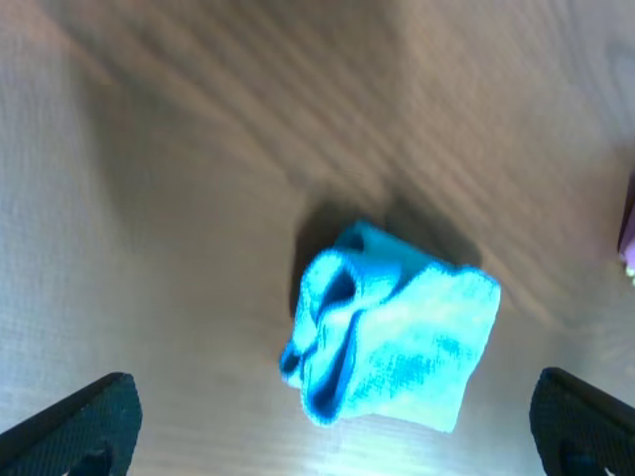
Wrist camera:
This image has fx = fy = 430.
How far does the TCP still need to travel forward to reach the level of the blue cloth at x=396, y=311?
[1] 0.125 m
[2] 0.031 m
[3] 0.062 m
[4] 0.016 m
1
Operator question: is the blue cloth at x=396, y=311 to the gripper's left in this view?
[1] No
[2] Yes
1
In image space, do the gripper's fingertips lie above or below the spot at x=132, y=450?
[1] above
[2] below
1
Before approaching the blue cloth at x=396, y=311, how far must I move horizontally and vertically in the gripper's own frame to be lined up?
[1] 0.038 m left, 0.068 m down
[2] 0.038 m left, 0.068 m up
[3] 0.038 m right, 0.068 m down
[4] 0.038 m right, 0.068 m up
3
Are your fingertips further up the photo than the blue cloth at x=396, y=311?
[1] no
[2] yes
1
